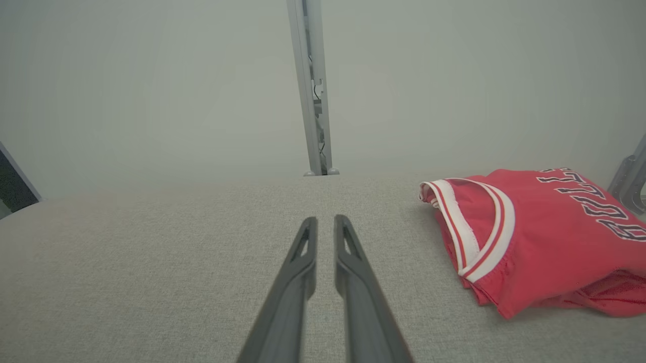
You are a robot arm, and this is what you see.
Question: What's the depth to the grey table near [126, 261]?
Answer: 12.0 inches

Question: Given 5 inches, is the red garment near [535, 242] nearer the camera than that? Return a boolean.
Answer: false

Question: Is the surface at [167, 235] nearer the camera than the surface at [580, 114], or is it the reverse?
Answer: the surface at [167, 235]

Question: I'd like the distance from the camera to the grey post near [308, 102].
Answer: 27.0 inches

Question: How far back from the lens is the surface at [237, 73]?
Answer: 25.6 inches

